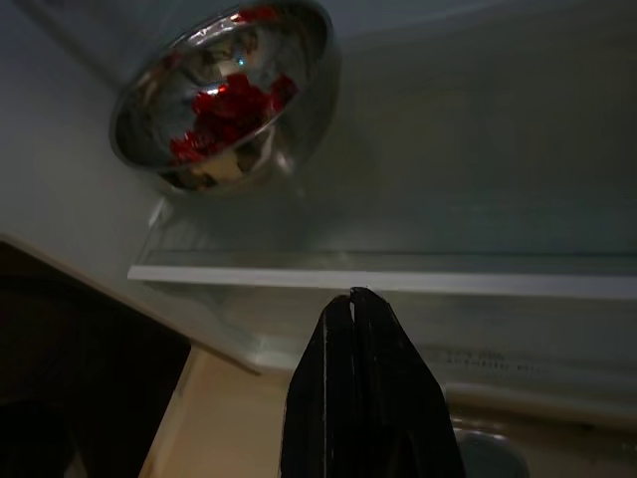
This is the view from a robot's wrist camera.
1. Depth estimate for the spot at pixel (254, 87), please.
roughly 31.5 cm
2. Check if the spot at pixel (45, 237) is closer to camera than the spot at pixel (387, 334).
no
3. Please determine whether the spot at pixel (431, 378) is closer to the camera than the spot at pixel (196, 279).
yes
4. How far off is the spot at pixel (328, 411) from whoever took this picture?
roughly 6.8 cm
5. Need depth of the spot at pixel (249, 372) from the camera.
roughly 55.6 cm
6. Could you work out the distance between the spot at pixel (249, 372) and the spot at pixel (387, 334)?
roughly 51.7 cm
